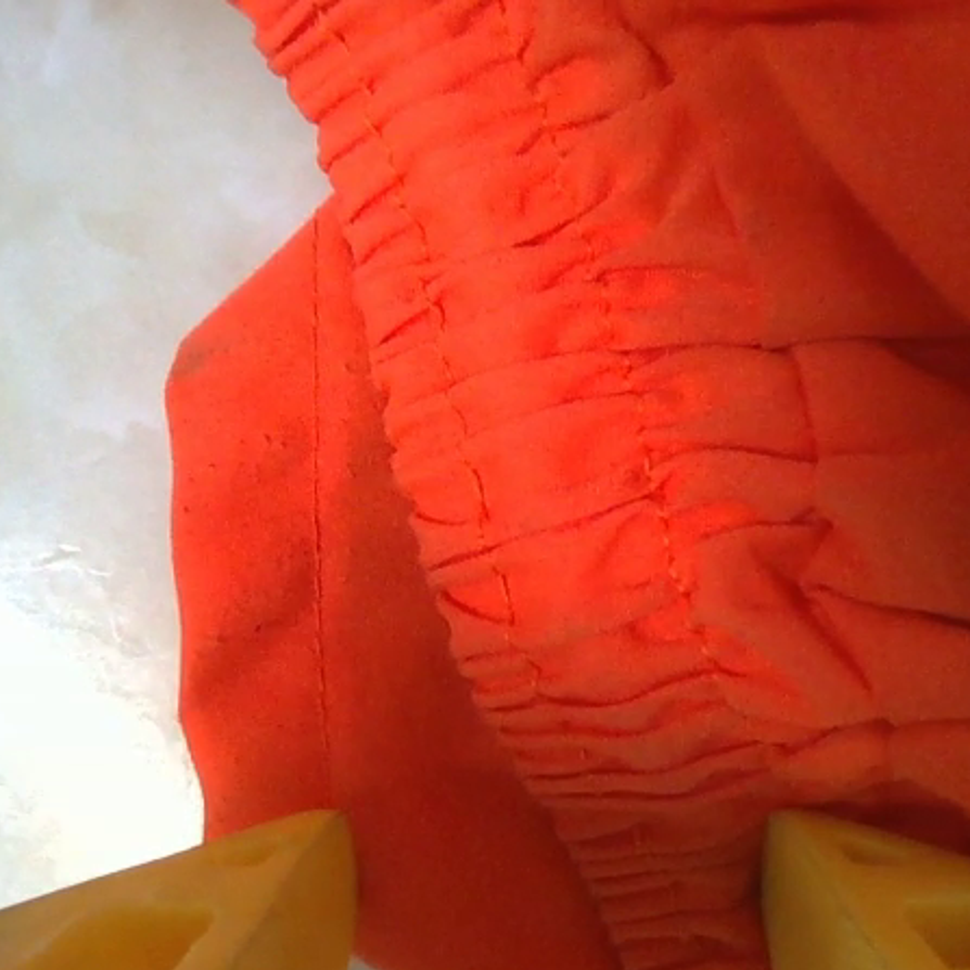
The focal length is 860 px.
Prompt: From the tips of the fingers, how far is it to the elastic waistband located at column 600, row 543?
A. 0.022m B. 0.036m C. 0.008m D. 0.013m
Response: B

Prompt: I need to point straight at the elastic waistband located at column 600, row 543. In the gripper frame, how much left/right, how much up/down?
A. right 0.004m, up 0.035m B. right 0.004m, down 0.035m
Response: A

